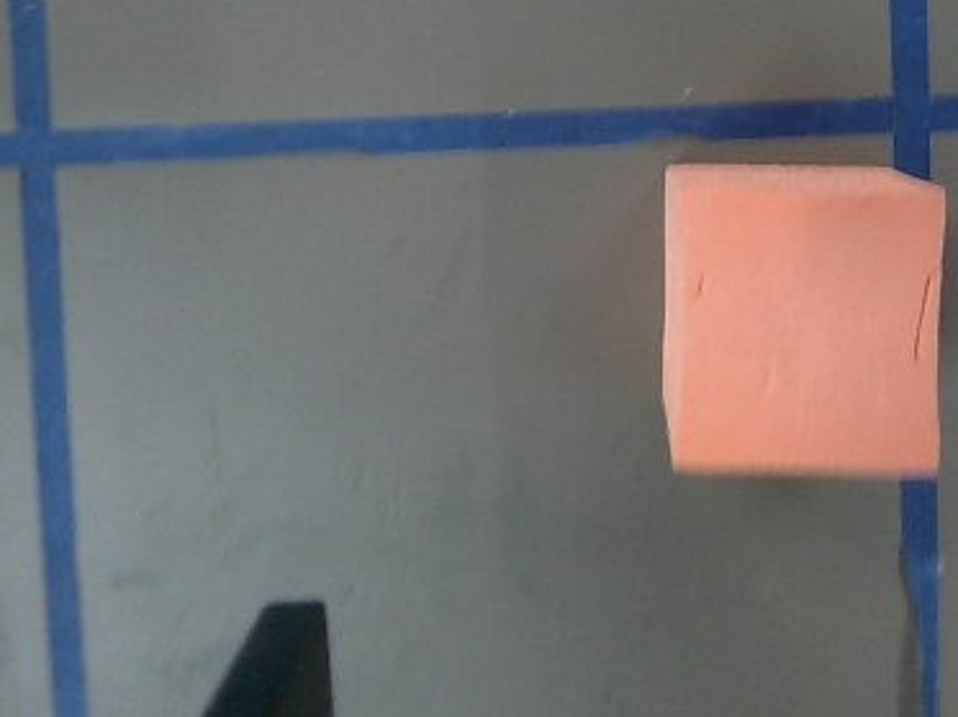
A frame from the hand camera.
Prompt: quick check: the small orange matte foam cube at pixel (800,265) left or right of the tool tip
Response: right

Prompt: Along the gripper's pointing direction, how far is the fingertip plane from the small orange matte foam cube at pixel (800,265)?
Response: 10.6 centimeters

